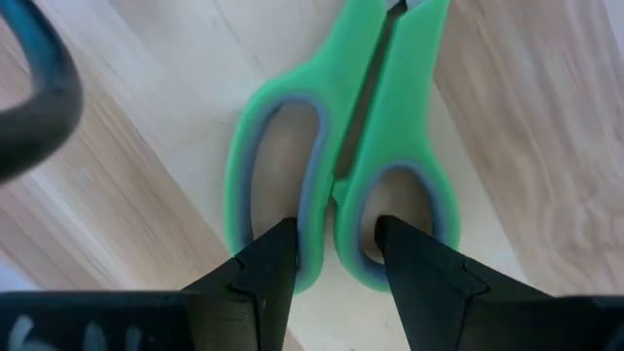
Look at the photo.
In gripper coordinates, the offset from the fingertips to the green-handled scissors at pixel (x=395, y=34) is 0.9 cm to the right, 6.2 cm up and 1.6 cm back.
